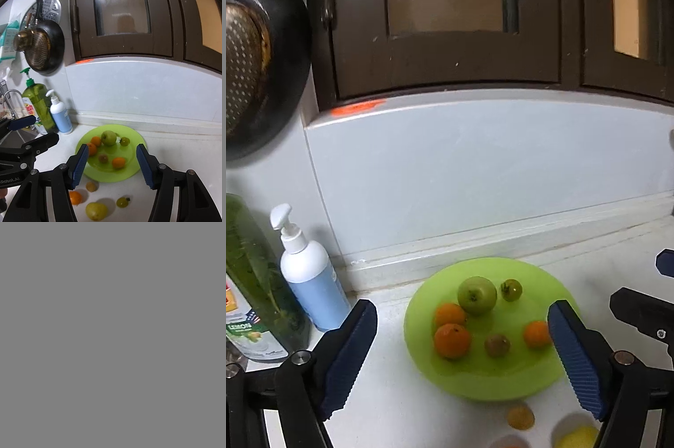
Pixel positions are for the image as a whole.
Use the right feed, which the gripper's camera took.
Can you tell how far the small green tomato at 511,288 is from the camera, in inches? The small green tomato at 511,288 sits about 13.5 inches away.
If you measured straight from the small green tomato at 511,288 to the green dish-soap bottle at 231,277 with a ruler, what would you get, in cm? About 33.0 centimetres apart.
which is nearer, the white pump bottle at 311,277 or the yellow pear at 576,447 The yellow pear, I think.
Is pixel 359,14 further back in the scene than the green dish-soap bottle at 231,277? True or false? True
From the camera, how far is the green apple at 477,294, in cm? Looks like 31.8 centimetres.
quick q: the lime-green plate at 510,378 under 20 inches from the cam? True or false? True
